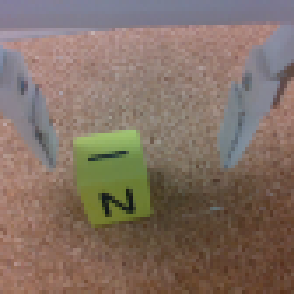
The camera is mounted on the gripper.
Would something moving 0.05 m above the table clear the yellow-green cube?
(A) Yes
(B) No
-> A
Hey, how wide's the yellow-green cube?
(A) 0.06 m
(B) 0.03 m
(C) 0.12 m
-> B
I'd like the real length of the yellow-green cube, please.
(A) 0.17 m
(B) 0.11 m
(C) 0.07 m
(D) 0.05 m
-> D
